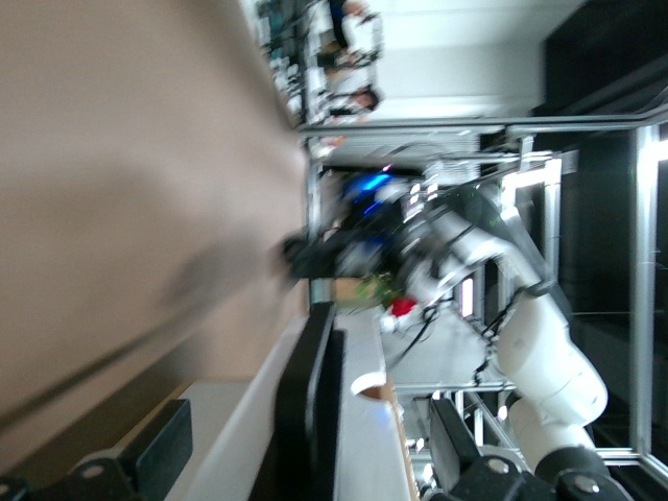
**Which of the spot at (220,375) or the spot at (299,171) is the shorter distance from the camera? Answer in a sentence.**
The spot at (220,375) and the spot at (299,171) differ in depth, and the closer of them is the spot at (220,375).

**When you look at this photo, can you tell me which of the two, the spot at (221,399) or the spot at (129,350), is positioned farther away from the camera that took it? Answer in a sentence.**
Between the spot at (221,399) and the spot at (129,350), the one lying at greater depth is the spot at (221,399).

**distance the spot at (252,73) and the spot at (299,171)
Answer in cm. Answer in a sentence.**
From the spot at (252,73) to the spot at (299,171) it is 65.6 centimeters.

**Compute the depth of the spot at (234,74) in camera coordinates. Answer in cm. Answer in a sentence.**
The spot at (234,74) lies at roughly 63.6 centimeters from the camera.

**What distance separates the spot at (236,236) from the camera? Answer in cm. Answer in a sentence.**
In camera coordinates, the spot at (236,236) has a depth of 62.5 centimeters.

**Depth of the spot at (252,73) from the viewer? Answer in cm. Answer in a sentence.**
From the lens, the spot at (252,73) is about 75.7 centimeters away.

